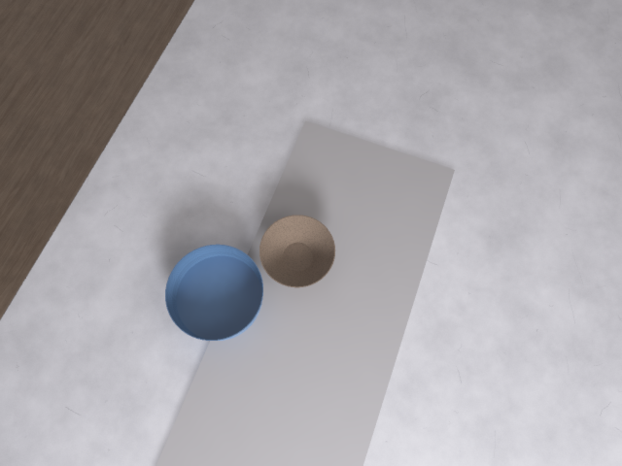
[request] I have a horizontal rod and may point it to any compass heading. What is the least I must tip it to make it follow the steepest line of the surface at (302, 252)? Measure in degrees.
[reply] 0
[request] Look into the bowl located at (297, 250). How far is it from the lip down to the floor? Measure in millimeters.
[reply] 27
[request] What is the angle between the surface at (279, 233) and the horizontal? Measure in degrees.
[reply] 46
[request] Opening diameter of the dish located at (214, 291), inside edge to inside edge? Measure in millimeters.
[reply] 113
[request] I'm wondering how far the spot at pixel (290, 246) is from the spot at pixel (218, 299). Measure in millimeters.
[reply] 112
